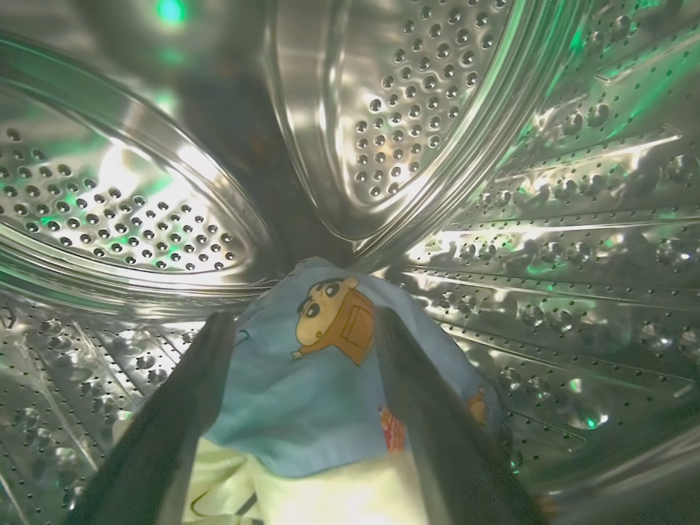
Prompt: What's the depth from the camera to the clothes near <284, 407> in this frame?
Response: 14.8 centimetres

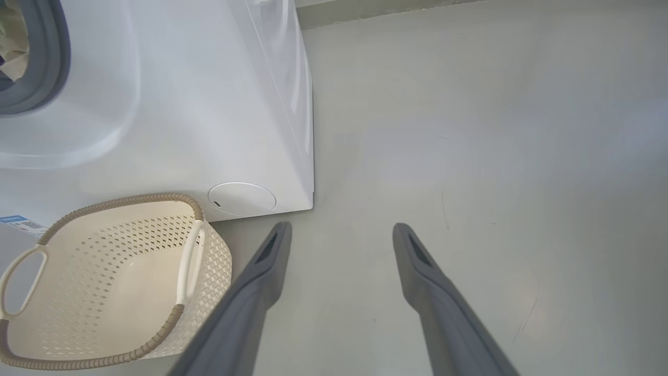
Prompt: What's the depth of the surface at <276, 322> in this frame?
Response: 38.0 centimetres

